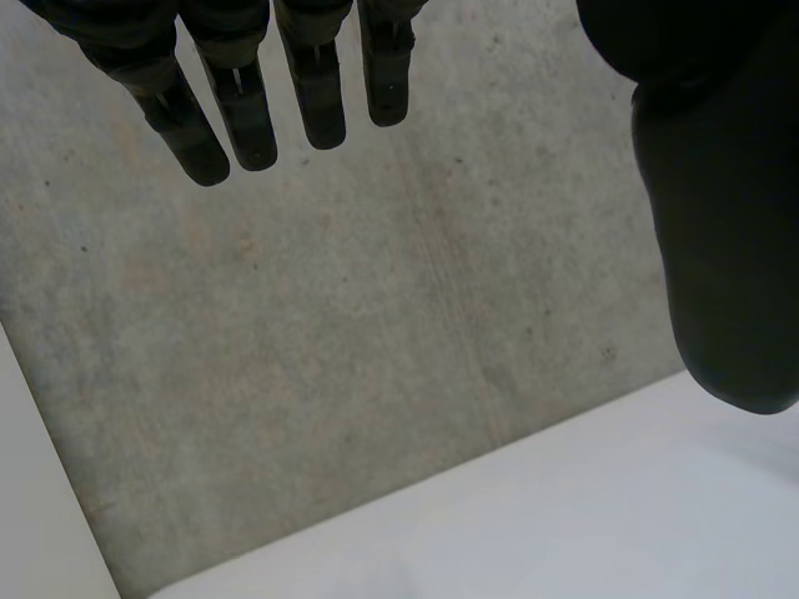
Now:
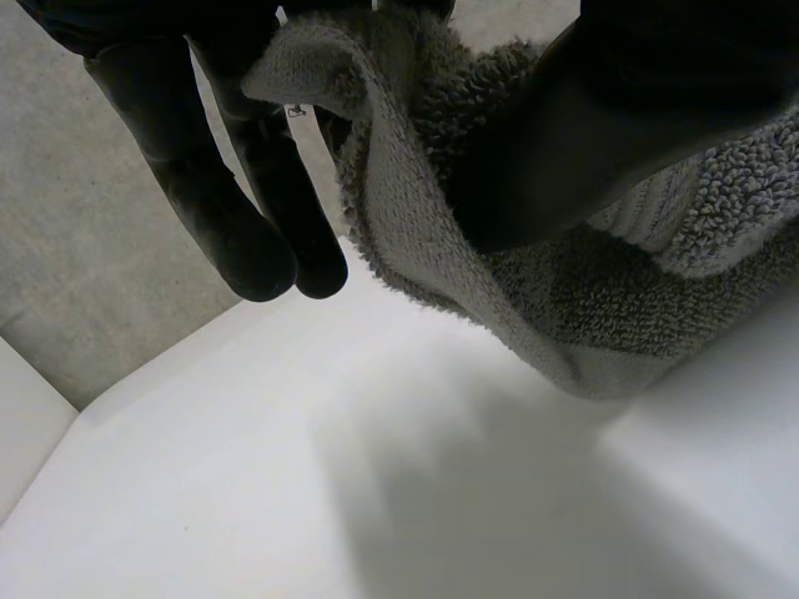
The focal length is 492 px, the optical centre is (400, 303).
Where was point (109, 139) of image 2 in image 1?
[234, 370]
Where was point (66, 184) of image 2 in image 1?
[188, 401]
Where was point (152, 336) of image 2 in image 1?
[215, 546]
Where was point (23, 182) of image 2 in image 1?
[154, 394]
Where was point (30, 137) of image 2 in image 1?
[173, 360]
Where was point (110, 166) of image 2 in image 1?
[228, 392]
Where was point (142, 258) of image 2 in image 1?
[229, 474]
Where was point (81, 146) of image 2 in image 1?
[210, 373]
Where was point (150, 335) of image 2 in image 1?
[213, 545]
